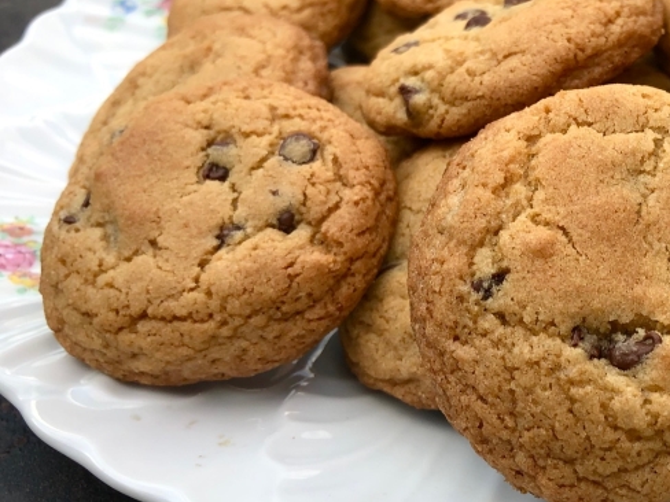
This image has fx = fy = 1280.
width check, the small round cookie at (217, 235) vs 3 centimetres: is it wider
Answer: yes
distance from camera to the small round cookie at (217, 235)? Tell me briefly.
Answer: The depth of the small round cookie at (217, 235) is 21.4 centimetres.
